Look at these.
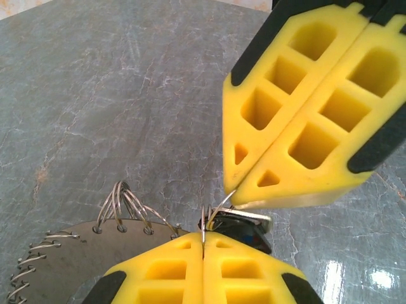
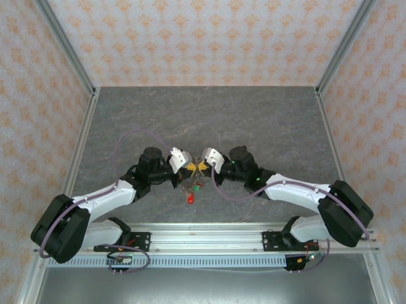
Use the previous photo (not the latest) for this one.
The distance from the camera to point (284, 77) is 0.078 meters.
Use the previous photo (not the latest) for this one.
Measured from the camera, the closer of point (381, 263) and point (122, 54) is point (381, 263).
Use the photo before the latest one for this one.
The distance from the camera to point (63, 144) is 0.280 meters.
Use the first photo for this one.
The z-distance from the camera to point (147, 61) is 0.401 meters.
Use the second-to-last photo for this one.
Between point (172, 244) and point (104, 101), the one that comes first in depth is point (172, 244).
